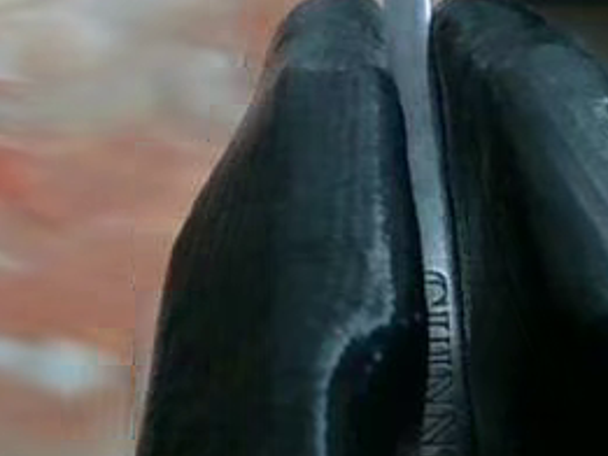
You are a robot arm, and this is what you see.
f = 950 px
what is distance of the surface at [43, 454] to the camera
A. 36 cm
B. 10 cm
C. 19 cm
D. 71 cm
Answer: C
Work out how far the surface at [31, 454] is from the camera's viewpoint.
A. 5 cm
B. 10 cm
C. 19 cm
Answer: C
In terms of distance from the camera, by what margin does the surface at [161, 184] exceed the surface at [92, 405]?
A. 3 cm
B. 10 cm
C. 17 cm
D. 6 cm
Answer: D
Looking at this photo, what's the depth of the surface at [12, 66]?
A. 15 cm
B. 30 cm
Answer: B
